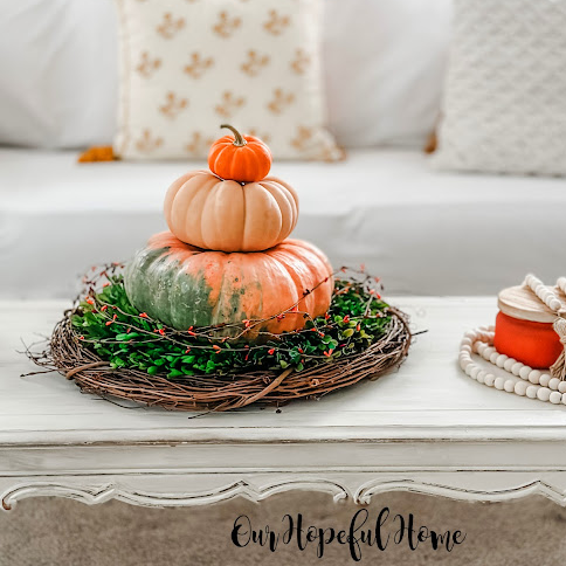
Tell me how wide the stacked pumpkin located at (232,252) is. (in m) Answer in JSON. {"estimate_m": 0.28}
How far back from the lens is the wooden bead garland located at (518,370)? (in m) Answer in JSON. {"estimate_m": 1.67}
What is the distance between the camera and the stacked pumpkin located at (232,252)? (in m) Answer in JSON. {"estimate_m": 1.66}
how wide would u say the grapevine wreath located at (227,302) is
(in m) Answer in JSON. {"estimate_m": 0.46}
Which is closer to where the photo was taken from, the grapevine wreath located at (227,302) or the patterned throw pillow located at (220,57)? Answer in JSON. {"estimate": "grapevine wreath"}
